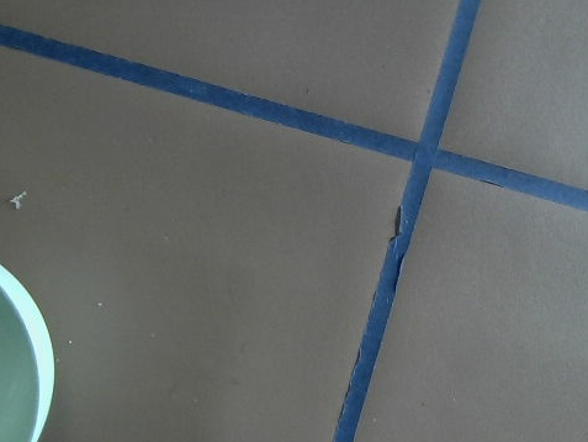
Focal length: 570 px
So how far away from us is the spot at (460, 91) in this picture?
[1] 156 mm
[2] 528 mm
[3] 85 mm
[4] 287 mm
4
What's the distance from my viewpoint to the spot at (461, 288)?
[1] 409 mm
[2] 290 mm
2
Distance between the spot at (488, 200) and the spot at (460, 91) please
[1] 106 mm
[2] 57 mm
2
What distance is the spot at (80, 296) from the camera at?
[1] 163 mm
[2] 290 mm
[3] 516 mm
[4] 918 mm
2
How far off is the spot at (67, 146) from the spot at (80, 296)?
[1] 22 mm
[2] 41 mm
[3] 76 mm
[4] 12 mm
3
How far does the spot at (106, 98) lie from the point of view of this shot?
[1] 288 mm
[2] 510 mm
1
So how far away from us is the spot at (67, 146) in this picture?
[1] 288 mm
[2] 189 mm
1
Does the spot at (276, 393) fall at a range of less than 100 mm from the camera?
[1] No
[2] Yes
1
